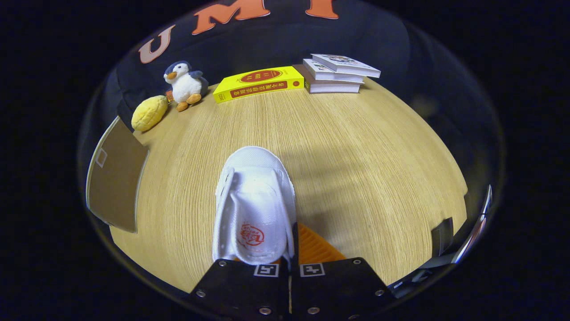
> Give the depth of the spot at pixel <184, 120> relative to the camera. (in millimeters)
319 millimeters.
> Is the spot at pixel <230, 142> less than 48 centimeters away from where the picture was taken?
yes
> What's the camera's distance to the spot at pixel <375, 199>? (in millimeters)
About 180 millimeters.
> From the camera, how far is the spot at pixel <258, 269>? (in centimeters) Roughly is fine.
Depth: 7 centimeters.
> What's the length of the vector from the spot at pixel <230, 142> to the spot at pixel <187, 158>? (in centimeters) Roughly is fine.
It's about 10 centimeters.
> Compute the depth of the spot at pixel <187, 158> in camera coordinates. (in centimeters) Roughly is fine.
Its depth is about 24 centimeters.
